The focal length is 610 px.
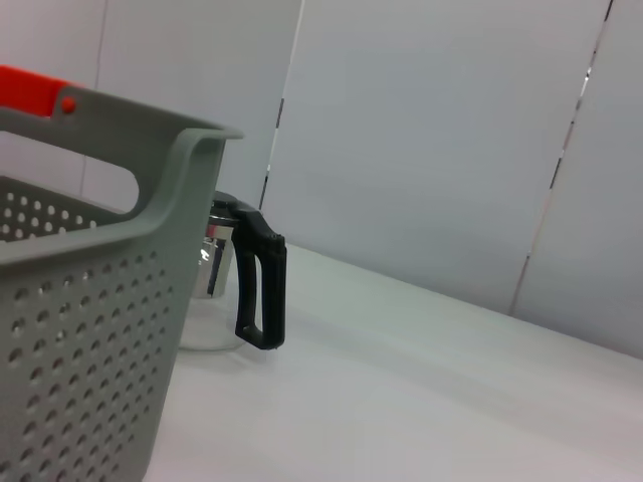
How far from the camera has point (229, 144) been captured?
2.586 feet

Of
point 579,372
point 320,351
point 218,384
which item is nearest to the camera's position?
point 218,384

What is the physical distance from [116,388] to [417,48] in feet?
2.215

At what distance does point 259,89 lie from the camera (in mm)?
812

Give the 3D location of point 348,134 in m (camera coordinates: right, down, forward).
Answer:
(0.047, -0.156, 0.858)

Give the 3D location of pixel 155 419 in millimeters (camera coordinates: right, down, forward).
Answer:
(-79, 87, 306)

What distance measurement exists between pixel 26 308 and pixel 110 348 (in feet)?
0.189

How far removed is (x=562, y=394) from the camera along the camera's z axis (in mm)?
602

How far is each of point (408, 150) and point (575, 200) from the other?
0.731 ft

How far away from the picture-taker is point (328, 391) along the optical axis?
0.486m

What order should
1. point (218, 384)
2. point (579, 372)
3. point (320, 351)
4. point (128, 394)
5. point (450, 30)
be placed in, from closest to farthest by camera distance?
point (128, 394)
point (218, 384)
point (320, 351)
point (579, 372)
point (450, 30)

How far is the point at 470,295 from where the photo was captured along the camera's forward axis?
0.851 m

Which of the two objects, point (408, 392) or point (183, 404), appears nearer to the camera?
point (183, 404)

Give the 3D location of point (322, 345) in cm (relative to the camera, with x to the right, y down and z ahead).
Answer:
(0.7, 9.5, 57.1)

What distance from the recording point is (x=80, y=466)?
0.813ft

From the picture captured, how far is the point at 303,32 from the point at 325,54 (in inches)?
1.68

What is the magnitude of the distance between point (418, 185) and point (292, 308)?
0.972ft

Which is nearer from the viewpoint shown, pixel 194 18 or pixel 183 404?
pixel 183 404

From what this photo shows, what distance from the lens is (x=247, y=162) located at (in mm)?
846

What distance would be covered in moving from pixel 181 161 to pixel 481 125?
641 mm

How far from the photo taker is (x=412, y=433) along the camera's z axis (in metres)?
0.454

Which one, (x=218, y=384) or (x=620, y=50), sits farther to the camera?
(x=620, y=50)

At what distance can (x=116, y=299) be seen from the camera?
0.772ft
